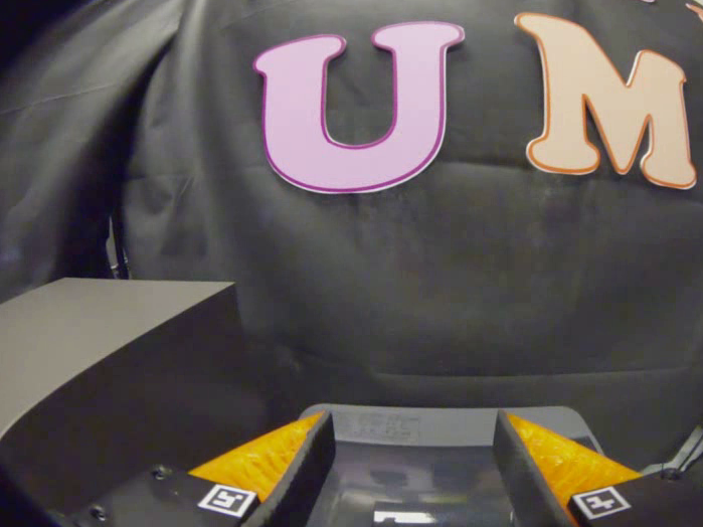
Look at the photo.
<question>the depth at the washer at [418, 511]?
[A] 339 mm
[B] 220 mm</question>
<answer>B</answer>
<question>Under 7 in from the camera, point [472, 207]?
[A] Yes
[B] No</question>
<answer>B</answer>
